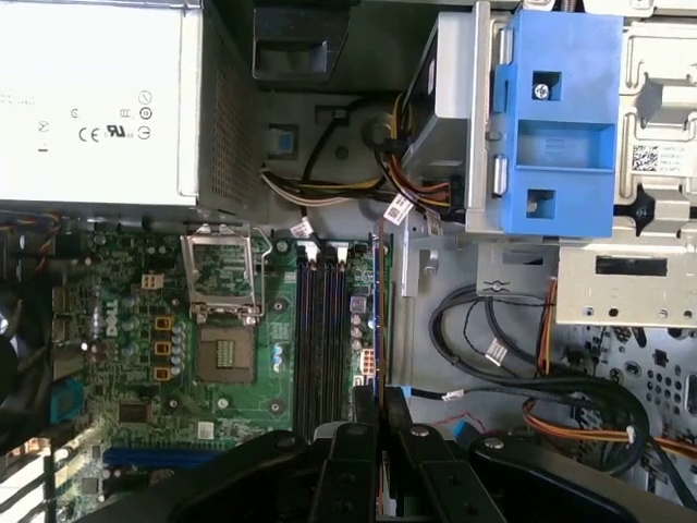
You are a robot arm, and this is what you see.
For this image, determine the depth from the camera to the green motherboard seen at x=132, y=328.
Maybe 12.0 inches.
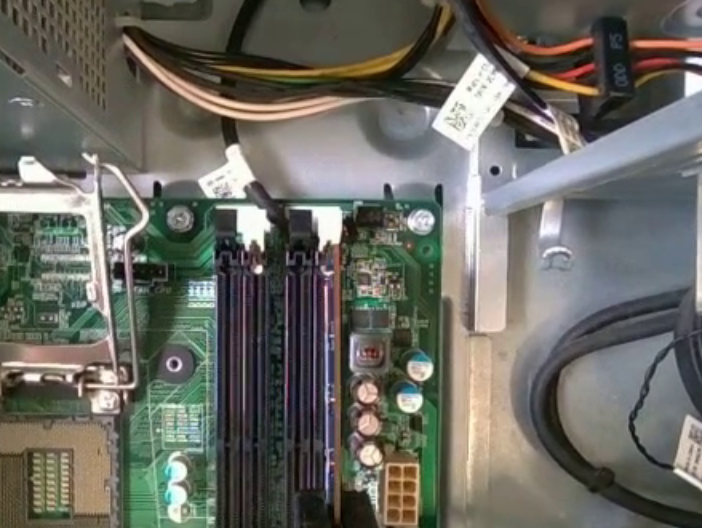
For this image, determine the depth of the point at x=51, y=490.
Maybe 7.0 inches.
